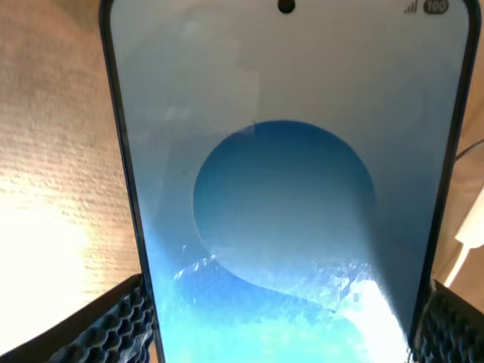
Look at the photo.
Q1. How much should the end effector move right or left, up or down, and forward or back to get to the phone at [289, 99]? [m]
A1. 0.001 metres to the right / 0.057 metres up / 0.000 metres forward

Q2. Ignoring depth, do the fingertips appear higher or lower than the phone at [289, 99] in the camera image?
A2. lower

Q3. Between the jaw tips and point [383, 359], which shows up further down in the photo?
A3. point [383, 359]

